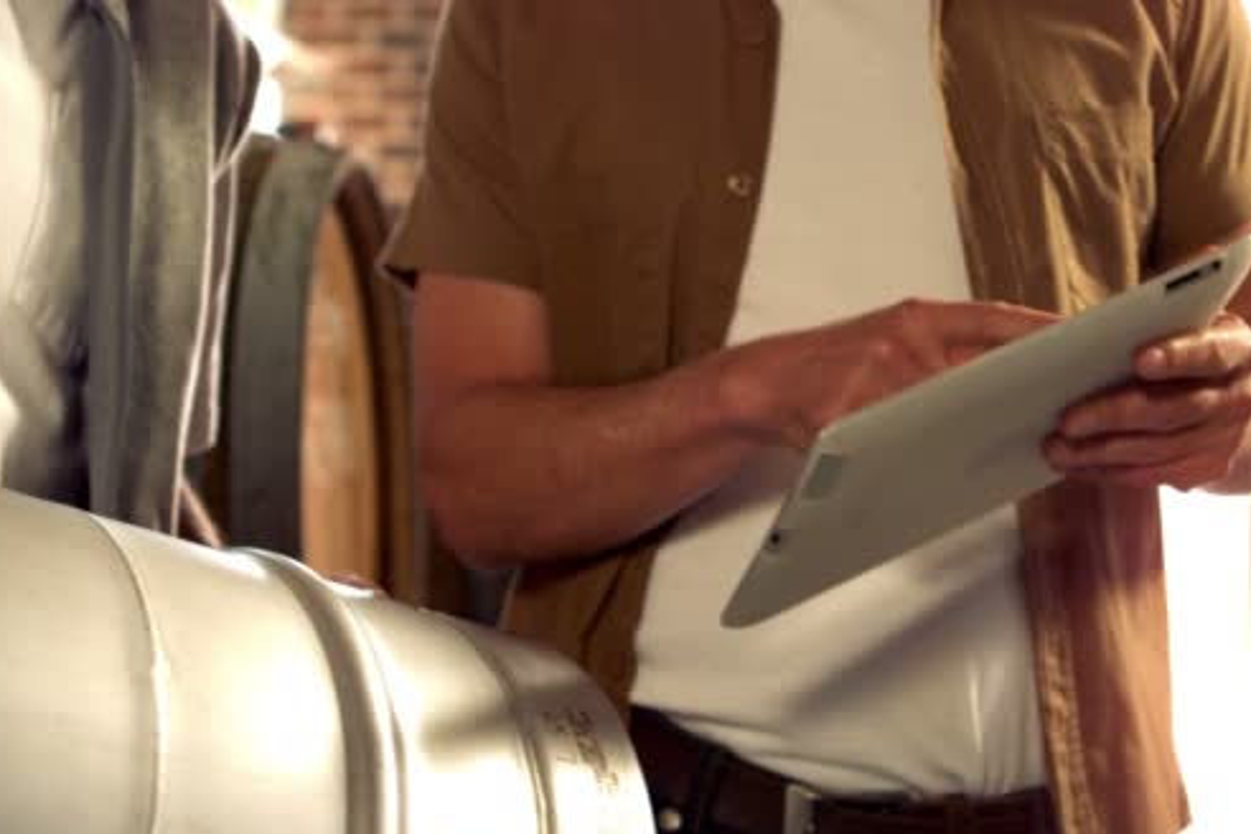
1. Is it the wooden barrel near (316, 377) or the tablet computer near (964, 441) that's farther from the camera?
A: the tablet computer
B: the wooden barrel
B
